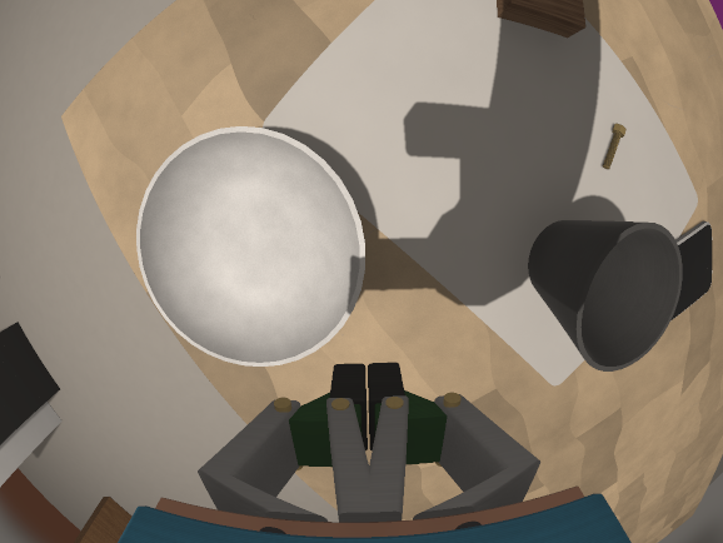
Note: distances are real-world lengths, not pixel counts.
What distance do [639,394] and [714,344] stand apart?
14.3cm

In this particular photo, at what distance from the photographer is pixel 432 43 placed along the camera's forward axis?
166 millimetres

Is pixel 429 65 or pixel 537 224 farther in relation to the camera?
pixel 537 224

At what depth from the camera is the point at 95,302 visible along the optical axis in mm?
1059

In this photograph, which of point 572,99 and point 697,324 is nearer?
point 572,99

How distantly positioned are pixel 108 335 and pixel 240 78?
141.3cm

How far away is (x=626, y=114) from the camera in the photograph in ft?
0.56

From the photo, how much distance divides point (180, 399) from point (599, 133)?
1.50 m

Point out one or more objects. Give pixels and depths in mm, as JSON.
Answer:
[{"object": "bowl", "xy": [250, 247], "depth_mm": 201}, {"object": "cup", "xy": [616, 293], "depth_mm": 176}, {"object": "bolt", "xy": [614, 144], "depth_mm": 173}]

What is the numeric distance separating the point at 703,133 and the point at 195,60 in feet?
1.38

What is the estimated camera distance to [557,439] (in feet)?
0.85

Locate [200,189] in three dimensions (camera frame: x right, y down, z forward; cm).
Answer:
(-9.9, -5.0, 18.4)

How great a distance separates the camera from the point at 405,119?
18.1 cm

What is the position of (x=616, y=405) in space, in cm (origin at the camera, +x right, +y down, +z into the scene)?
(25.7, 13.7, 25.0)

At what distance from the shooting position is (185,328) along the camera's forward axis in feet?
0.62

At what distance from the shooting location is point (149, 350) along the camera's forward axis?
3.655 feet

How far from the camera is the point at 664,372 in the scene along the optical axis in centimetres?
24.0

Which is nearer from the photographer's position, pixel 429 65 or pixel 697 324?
pixel 429 65
